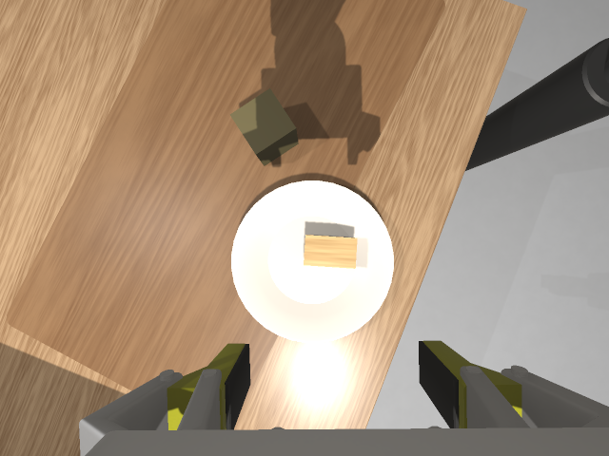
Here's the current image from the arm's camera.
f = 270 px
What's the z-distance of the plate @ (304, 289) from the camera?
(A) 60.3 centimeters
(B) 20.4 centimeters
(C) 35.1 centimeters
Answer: (C)
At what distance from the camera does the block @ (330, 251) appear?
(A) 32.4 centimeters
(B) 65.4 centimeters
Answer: (A)
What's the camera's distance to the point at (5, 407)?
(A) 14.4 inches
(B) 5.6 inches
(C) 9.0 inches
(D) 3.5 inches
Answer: (A)
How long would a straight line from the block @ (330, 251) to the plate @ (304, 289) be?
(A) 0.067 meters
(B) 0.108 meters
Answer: (A)
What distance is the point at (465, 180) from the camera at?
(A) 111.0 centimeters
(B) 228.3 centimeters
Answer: (A)
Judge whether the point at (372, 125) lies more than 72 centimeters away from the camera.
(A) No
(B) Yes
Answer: (A)
